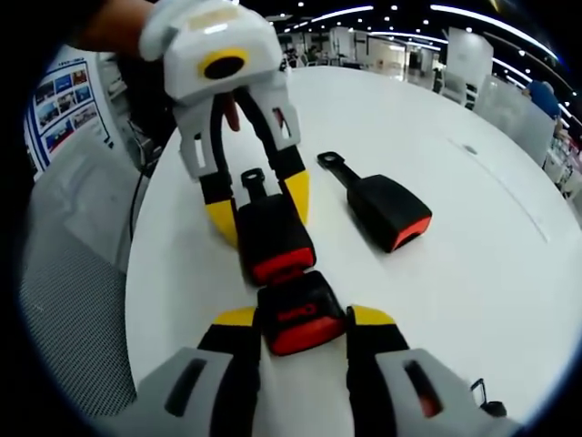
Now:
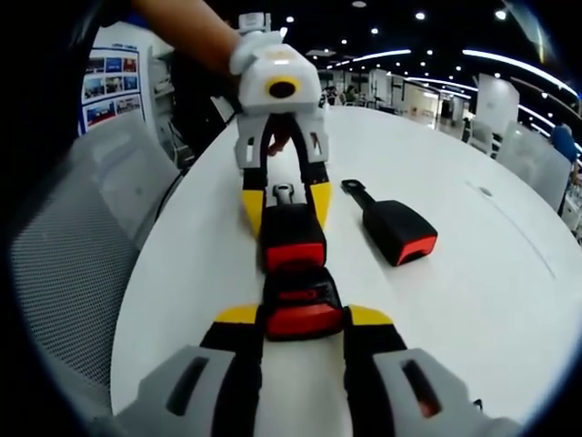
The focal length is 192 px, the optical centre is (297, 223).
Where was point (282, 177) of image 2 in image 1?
[248, 162]
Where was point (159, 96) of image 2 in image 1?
[114, 96]
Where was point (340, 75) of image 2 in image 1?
[299, 36]
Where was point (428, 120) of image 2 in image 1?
[396, 72]
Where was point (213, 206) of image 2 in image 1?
[184, 210]
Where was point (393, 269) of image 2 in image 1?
[387, 254]
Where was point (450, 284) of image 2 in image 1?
[447, 262]
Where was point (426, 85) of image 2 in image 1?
[392, 38]
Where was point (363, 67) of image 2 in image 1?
[323, 27]
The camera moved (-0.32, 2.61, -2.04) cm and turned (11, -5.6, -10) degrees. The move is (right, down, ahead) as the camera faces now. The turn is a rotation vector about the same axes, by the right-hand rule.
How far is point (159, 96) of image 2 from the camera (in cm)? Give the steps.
Same point in image 1: (114, 96)
Lens distortion: too large to triangulate
Depth: about 150.5 cm
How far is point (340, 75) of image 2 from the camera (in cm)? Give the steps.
Same point in image 1: (299, 36)
Lens distortion: too large to triangulate
Depth: about 493.5 cm
